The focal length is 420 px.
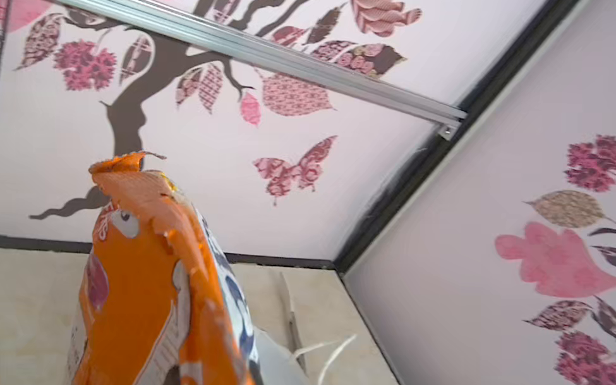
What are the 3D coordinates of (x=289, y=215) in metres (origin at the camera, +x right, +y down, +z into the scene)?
(-0.049, 0.045, 0.971)

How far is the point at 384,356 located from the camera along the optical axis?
1036 mm

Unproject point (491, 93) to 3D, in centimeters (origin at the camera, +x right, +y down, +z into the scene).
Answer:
(33.3, -18.1, 90.5)

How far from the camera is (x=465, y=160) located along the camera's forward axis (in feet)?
3.118

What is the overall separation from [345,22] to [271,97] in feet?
0.531

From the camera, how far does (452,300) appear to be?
0.944 m

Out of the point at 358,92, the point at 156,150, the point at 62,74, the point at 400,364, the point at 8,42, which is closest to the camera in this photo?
the point at 8,42

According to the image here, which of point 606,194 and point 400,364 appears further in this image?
point 400,364

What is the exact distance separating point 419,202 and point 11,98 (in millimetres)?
828

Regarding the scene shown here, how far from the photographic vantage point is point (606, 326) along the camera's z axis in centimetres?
77.4

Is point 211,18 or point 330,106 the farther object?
point 330,106

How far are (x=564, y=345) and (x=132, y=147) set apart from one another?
0.748 m

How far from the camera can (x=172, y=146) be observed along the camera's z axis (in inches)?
27.47

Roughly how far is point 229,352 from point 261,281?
0.844 meters

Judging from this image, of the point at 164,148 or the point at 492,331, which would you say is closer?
the point at 164,148

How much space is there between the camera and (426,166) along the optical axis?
39.22 inches

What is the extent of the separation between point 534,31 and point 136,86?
712mm

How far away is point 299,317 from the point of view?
35.23 inches

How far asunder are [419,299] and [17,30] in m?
0.886

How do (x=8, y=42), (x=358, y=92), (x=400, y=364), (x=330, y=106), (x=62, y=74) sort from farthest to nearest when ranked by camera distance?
(x=400, y=364), (x=330, y=106), (x=358, y=92), (x=62, y=74), (x=8, y=42)

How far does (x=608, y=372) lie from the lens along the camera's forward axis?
0.768 m

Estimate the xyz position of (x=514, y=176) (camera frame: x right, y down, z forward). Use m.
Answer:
(0.355, -0.034, 0.883)

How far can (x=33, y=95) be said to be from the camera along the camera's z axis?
51.7 cm
